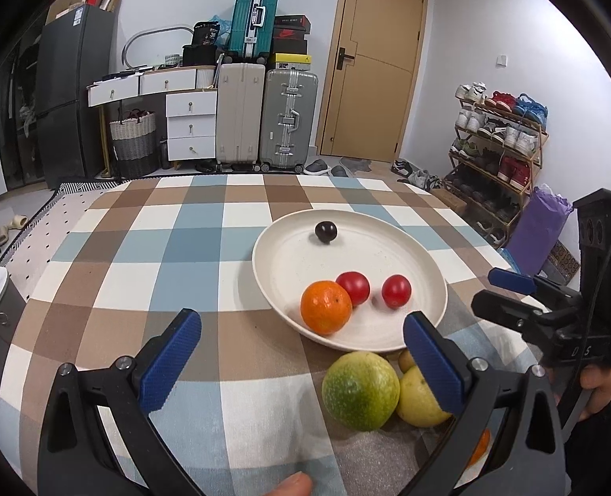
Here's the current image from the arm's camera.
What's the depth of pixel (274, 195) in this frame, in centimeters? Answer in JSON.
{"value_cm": 43.3}
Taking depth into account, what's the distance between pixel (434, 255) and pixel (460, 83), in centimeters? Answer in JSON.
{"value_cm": 243.7}
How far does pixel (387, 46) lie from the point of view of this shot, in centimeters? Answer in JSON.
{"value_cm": 183.9}
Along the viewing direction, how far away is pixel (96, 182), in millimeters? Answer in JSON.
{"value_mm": 1397}
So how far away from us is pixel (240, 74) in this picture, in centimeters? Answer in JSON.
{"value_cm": 133.7}
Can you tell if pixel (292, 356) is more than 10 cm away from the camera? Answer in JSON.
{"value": true}
